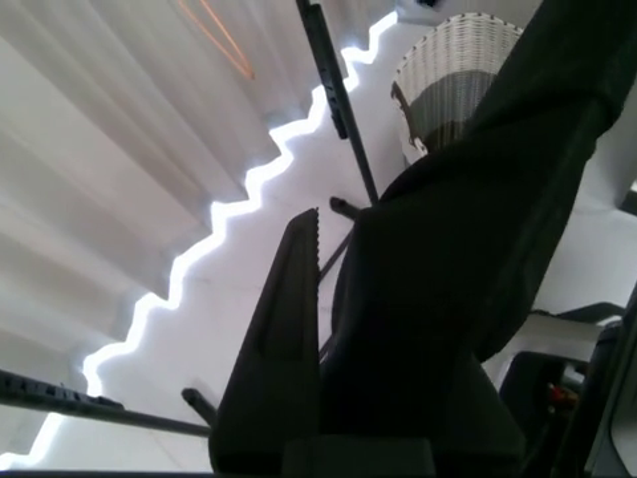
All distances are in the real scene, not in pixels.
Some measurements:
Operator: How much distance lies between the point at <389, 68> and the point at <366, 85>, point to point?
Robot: around 11.6 centimeters
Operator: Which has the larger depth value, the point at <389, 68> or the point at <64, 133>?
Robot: the point at <389, 68>
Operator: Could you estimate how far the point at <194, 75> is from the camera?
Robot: around 105.1 centimeters
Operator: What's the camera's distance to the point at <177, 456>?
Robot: around 107.8 centimeters
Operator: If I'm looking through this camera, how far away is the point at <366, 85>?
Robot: around 154.4 centimeters
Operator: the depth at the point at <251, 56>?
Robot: around 118.2 centimeters
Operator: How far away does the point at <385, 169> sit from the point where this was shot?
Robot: around 135.5 centimeters
